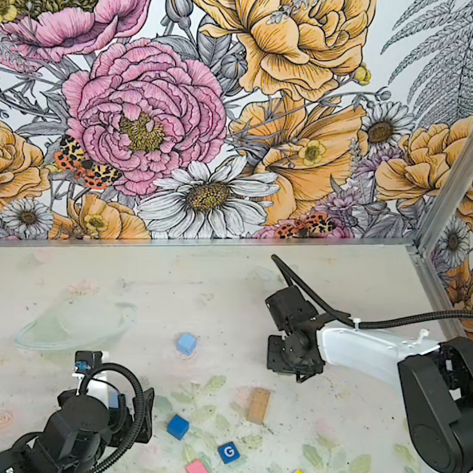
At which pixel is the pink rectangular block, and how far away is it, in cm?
(199, 472), 86.4 cm
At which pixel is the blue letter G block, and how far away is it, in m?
(228, 452), 0.882 m
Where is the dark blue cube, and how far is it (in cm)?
(177, 426), 91.3 cm
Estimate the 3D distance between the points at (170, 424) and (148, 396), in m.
0.197
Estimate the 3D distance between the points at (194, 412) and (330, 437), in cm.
25.9
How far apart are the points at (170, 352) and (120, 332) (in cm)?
12.3
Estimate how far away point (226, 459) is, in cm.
88.6
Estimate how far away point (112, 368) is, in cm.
62.7
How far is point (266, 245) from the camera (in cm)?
126.6
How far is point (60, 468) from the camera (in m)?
0.565
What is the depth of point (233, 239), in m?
1.287
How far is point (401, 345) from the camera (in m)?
0.591
